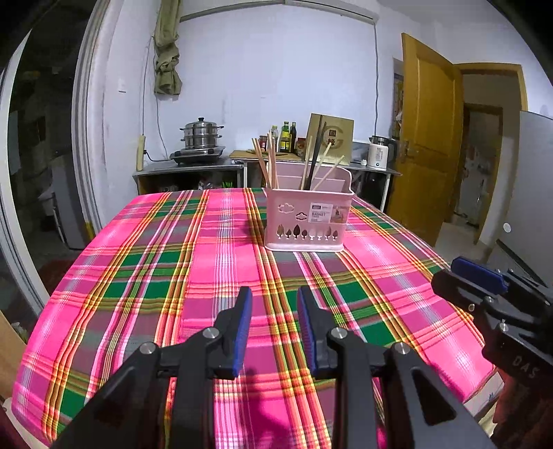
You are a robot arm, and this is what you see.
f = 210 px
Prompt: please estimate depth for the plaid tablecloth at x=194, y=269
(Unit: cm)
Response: The camera is 30.6 cm from the plaid tablecloth at x=194, y=269.

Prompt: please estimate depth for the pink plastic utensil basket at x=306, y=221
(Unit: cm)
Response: The camera is 34.6 cm from the pink plastic utensil basket at x=306, y=221.

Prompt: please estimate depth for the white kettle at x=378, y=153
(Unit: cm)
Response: The camera is 121.8 cm from the white kettle at x=378, y=153.

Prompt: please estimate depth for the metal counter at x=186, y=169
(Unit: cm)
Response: The camera is 113.5 cm from the metal counter at x=186, y=169.

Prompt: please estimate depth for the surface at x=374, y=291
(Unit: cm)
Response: The camera is 27.8 cm from the surface at x=374, y=291.

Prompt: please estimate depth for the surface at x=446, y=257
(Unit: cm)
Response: The camera is 163.3 cm from the surface at x=446, y=257.

